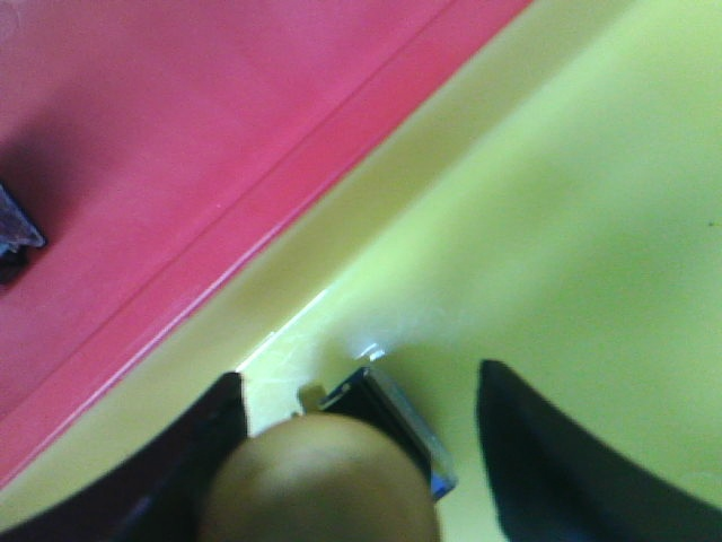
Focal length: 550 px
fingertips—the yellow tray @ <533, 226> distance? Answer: 2.8 inches.
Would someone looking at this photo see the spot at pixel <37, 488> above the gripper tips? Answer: No.
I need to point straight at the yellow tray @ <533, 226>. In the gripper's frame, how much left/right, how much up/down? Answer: Right by 1.8 inches, then up by 1.0 inches.
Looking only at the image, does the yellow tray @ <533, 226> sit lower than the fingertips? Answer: No.
